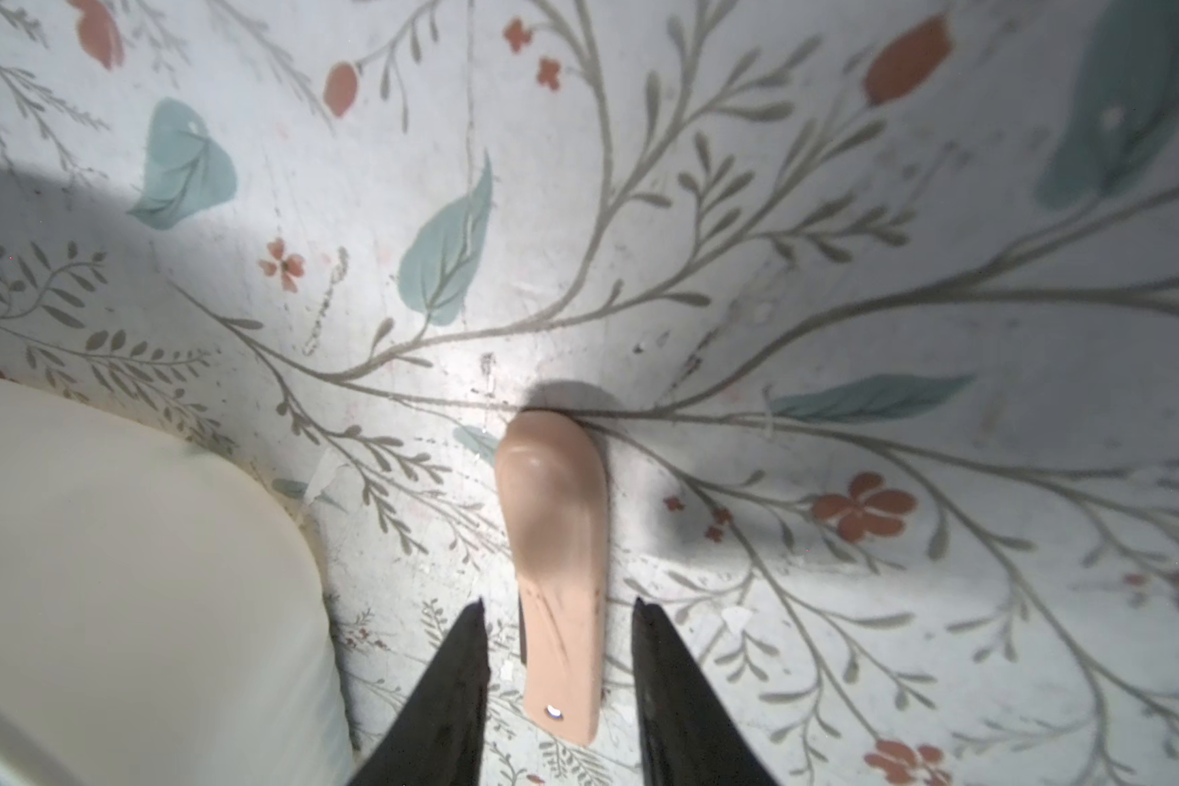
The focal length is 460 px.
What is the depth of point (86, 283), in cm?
11.7
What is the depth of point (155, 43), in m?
0.09
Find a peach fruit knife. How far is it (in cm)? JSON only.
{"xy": [556, 577], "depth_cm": 9.9}
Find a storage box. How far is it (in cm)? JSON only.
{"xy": [109, 571], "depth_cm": 9.3}
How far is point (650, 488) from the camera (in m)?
0.10
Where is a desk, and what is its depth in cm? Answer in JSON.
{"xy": [853, 288], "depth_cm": 7.1}
